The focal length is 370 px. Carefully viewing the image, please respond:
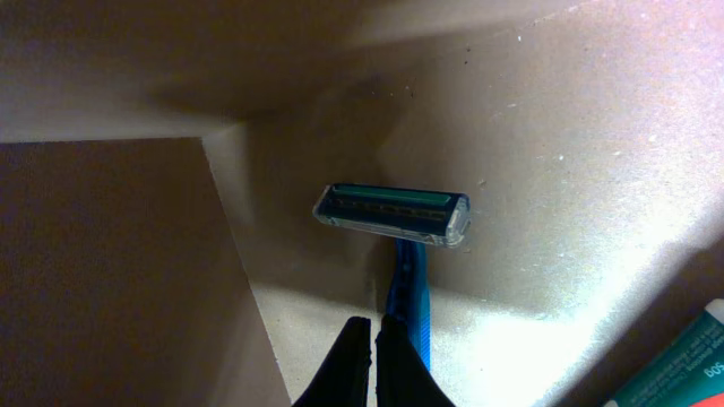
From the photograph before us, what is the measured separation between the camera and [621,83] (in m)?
0.087

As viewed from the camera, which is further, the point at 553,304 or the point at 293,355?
the point at 293,355

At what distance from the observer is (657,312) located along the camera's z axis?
0.308 ft

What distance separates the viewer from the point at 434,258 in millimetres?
105

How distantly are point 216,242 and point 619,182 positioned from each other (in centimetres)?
11.5

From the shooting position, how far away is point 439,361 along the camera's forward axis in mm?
111

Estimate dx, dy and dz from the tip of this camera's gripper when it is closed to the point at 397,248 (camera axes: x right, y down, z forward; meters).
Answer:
(0.011, -0.021, 0.011)

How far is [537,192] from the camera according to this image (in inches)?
3.75

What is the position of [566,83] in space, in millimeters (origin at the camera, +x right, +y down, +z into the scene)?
(49, -30, 89)

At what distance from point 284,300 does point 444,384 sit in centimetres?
5.6

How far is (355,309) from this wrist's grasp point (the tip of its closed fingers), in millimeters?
19

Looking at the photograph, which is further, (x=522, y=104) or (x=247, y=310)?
(x=247, y=310)

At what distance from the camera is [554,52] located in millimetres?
89

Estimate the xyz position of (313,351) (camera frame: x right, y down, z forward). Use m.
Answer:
(-0.017, 0.048, 0.120)

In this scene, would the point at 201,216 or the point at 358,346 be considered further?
the point at 201,216

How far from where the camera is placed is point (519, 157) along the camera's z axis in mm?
95

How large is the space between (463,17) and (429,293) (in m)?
0.074

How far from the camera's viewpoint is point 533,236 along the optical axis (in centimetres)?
9.8

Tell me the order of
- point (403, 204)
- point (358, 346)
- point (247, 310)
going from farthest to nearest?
point (247, 310) > point (403, 204) > point (358, 346)

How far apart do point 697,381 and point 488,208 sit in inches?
2.31

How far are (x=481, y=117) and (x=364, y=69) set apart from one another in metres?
0.033

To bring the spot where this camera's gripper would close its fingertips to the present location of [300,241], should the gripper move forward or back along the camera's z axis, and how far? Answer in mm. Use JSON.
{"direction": "forward", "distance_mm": 19}

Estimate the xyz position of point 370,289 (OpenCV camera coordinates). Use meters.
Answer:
(0.002, 0.026, 0.112)

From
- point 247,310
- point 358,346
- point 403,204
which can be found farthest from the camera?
point 247,310

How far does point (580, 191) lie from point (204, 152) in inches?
4.32

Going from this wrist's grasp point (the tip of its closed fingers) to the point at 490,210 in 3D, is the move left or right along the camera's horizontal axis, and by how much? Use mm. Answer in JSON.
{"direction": "right", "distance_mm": 35}

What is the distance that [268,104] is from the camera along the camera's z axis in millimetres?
105
